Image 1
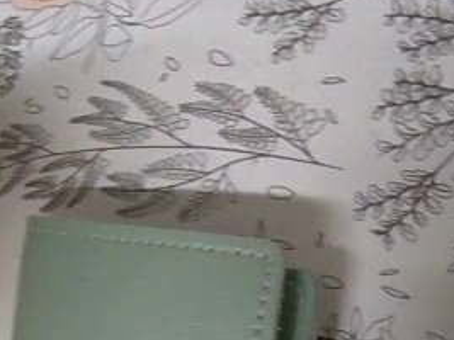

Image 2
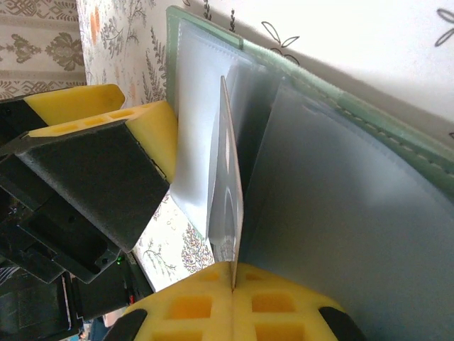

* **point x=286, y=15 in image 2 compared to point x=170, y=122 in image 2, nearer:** point x=286, y=15 in image 2
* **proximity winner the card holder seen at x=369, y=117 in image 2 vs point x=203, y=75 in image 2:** the card holder seen at x=369, y=117 in image 2
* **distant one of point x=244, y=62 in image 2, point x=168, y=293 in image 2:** point x=244, y=62 in image 2
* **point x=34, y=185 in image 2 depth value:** 97 millimetres
